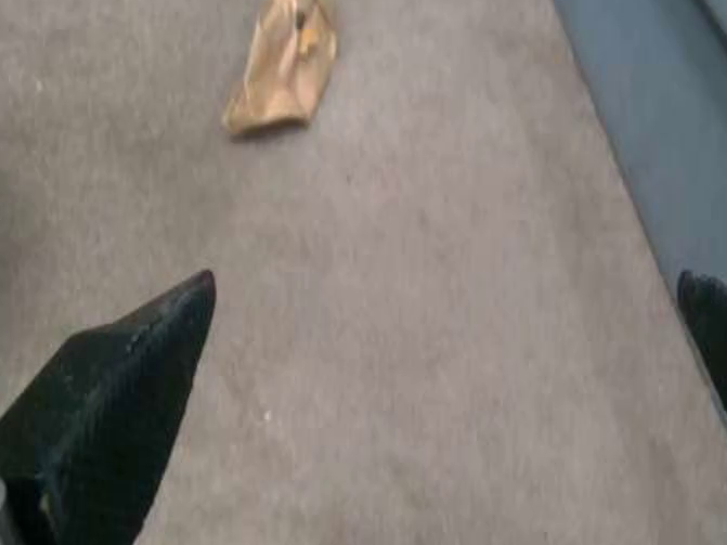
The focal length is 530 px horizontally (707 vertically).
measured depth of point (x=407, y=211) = 20 inches.
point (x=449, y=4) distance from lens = 28 inches.
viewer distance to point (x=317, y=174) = 20 inches.
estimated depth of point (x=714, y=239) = 17 inches.
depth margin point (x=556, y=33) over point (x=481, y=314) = 10 inches.
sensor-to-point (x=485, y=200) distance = 22 inches.
